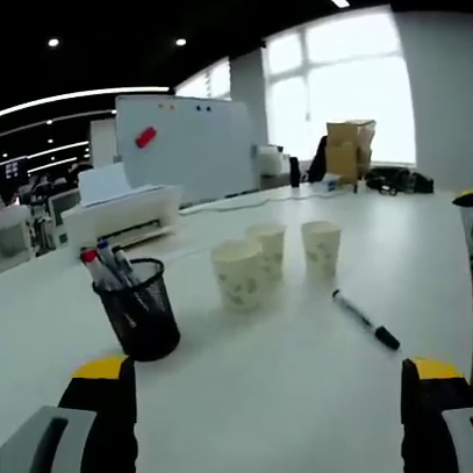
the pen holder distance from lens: 225 millimetres
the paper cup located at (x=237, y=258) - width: 59 millimetres
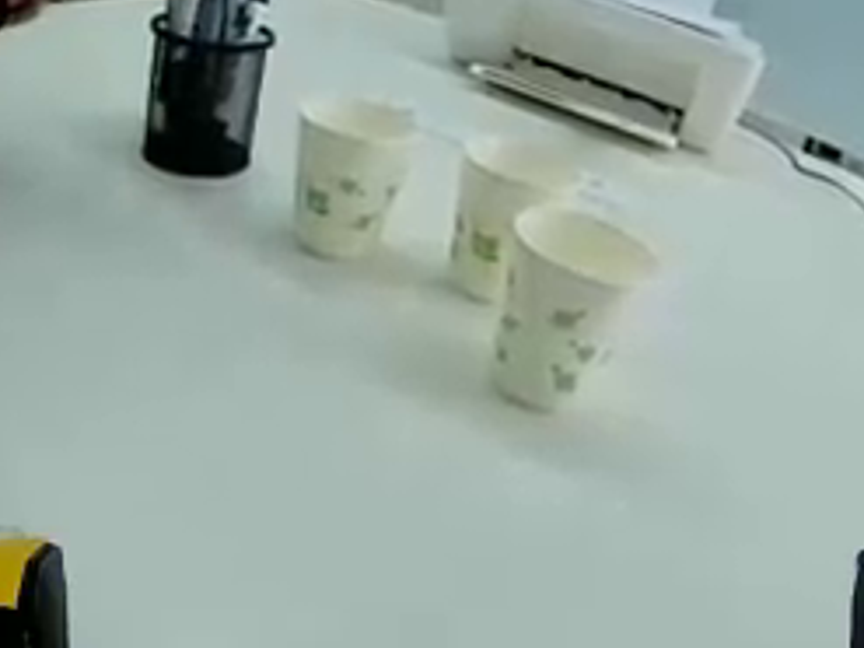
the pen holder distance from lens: 477 millimetres
